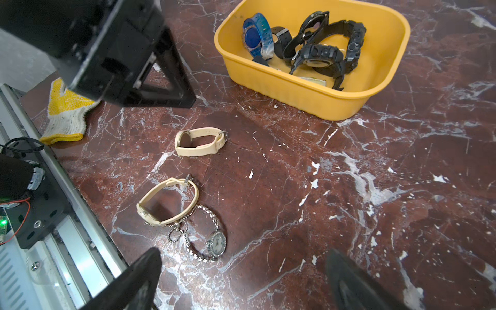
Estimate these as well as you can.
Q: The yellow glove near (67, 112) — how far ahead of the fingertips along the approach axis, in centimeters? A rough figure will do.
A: I'd say 26 cm.
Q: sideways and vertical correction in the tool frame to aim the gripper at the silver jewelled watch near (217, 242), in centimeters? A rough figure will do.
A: The gripper should go 3 cm left and 9 cm down.
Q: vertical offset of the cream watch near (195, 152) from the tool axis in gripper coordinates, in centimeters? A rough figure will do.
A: The gripper's vertical error to the cream watch near (195, 152), expressed in its own frame, is 2 cm down.
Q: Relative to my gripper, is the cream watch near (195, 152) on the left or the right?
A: Going by the photo, left.
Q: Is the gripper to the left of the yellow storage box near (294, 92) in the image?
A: Yes
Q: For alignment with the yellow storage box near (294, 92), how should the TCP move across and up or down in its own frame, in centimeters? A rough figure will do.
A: In the gripper frame, pointing the fingers straight at the yellow storage box near (294, 92) calls for a shift of 7 cm right and 5 cm up.
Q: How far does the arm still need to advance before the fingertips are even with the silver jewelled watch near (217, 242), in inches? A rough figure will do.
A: Roughly 3 in ahead of the tips.
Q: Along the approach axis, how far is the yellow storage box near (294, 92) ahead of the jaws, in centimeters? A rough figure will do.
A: 18 cm from the fingertips.
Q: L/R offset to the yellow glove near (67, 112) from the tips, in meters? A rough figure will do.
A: Best guess: 0.33 m left.
